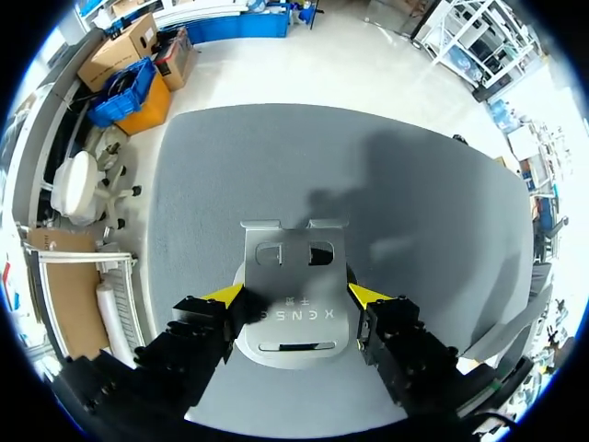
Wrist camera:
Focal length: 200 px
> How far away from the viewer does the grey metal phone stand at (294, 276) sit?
10.8 cm
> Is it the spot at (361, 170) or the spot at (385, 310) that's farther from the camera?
The spot at (361, 170)
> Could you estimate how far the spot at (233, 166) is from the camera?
20.3 cm
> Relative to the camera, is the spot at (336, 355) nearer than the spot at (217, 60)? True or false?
True
